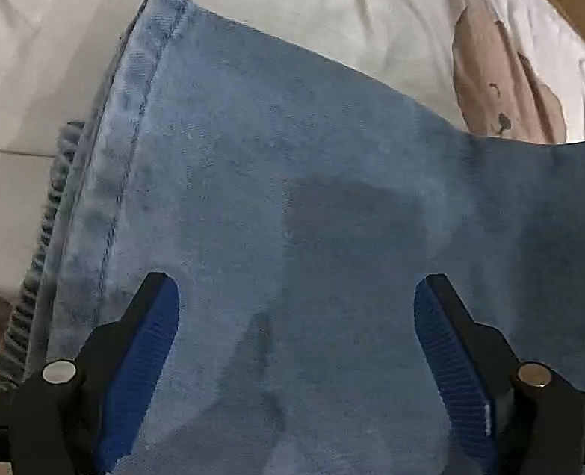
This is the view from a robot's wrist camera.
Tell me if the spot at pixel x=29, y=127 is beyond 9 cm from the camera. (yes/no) yes
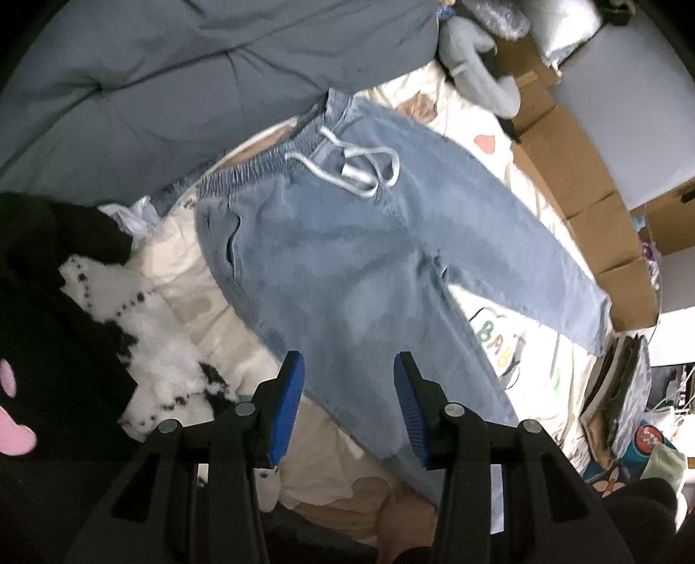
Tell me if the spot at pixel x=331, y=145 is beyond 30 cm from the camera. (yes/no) yes
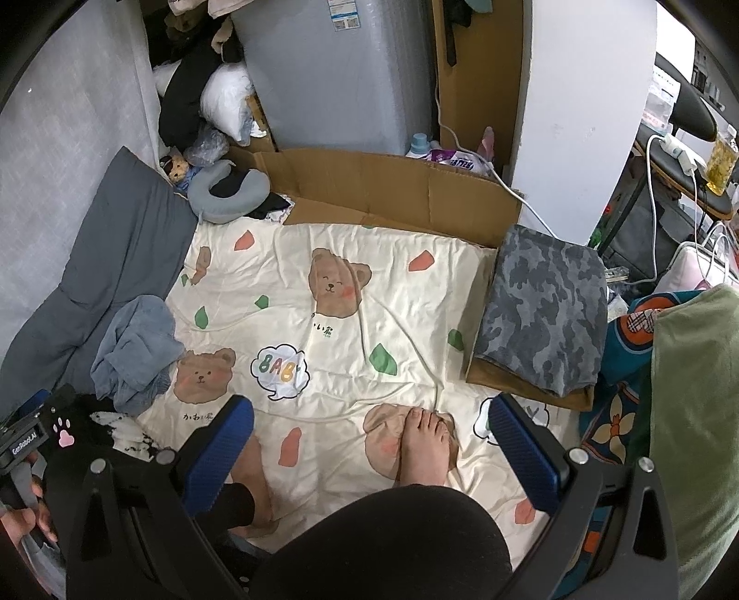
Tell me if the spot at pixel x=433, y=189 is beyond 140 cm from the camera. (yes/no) no
